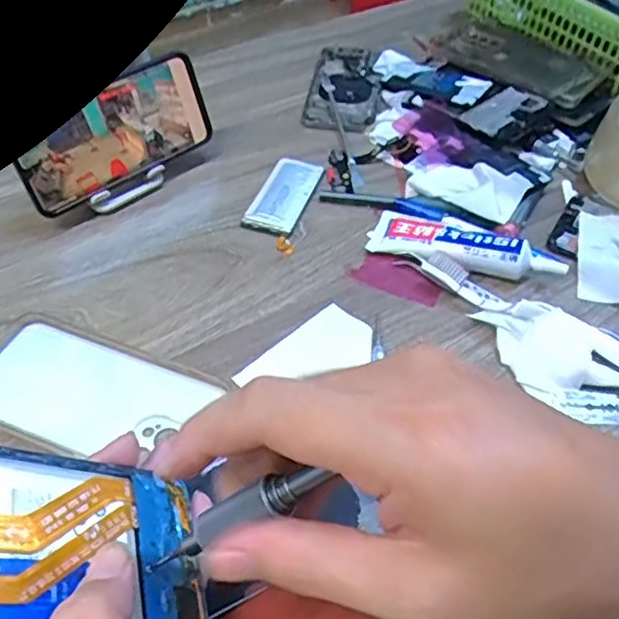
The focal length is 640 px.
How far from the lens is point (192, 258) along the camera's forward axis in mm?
482

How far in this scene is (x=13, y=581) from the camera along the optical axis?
0.204 m

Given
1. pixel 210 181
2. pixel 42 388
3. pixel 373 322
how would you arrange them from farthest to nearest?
pixel 210 181
pixel 373 322
pixel 42 388

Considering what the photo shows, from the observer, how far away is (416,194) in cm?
52.9

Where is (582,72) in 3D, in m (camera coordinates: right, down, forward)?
(0.276, -0.239, 0.647)

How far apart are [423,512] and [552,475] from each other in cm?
3.6

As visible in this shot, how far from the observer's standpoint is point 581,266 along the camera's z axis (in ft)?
1.542

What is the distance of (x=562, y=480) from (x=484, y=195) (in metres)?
0.365

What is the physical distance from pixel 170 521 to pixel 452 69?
0.526 m

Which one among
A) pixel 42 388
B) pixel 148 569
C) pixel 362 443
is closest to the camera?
pixel 362 443

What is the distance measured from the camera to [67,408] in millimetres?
391

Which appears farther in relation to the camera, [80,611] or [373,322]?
[373,322]

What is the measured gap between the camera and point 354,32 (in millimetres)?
704

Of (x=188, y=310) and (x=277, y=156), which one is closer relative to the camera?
(x=188, y=310)

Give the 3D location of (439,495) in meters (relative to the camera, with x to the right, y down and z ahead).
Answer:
(0.034, 0.049, 0.169)

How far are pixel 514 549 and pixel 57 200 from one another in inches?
16.66

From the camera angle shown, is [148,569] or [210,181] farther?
[210,181]

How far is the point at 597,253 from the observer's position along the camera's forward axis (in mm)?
474

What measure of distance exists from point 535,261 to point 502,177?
0.287ft

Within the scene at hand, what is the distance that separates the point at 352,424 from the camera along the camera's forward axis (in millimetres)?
177

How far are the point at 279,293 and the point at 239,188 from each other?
0.404 ft

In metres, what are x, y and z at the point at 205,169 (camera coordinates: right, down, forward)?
(-0.091, -0.123, 0.559)

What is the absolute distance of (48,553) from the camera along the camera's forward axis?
21.9cm
